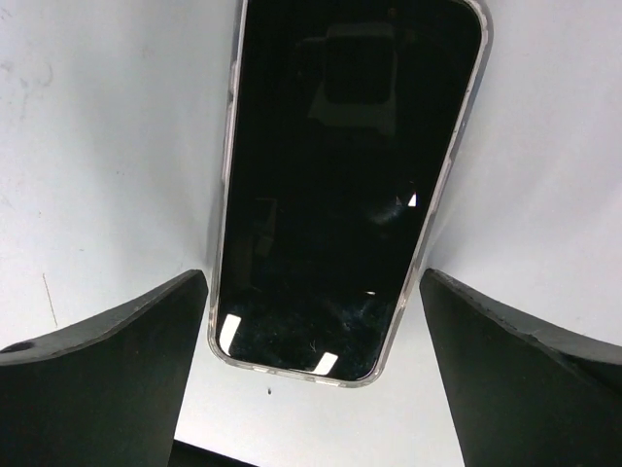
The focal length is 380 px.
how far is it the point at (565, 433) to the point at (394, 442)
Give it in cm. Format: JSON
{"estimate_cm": 14.6}
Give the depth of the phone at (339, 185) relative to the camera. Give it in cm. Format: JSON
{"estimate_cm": 13.7}
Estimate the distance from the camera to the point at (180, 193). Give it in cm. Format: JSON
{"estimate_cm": 15.3}
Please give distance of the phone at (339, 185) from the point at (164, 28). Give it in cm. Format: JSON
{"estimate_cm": 8.0}
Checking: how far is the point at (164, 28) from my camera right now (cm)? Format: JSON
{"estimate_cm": 13.2}
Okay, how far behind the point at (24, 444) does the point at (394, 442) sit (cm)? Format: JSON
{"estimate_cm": 13.1}
